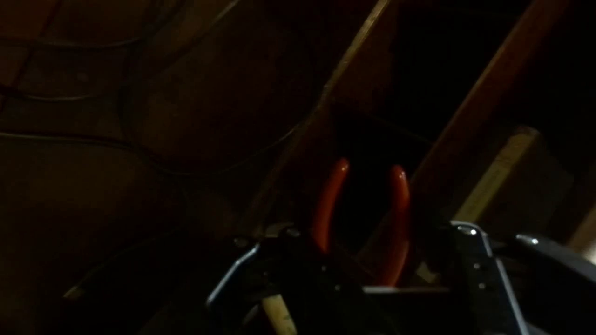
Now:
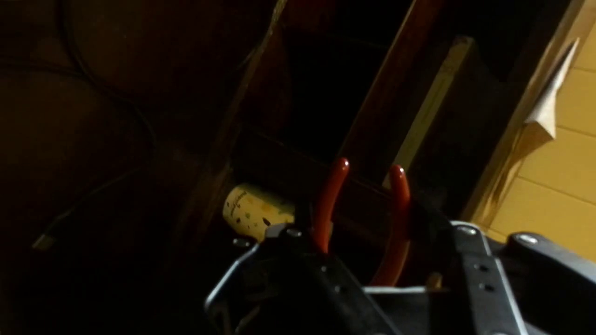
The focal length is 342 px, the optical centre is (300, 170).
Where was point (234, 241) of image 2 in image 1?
on the gripper
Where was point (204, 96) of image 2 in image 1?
[244, 165]
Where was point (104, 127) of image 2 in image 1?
[145, 193]
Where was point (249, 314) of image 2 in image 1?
on the gripper
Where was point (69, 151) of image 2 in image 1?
[110, 213]
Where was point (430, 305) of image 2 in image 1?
on the gripper
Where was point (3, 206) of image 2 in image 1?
[44, 259]
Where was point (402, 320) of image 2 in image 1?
on the gripper
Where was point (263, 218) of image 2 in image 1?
hidden
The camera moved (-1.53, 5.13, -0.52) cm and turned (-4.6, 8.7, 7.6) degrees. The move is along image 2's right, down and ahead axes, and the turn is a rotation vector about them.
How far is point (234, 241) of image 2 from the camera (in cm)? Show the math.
Same point in image 1: it moves with the camera, so can't triangulate
Depth by eye ≈ 11.7 cm
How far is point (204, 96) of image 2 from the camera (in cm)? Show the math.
Same point in image 1: (244, 165)
Lens distortion: small
With the camera's turn undone = (244, 165) rotated by (4.6, -8.7, -7.6) degrees = (187, 148)
Parallax in y = 148 − 96 = 52 px
Pixels from centre = 148 − 170 = -22 px
Depth = (focal length × move down − pixels from centre × move ahead) ÷ parallax = (342 × 5.13 − (-22) × (-0.52)) ÷ 52 = (1754.46 − 11.44) ÷ 52 = 1743.02 ÷ 52 = 33.5 cm
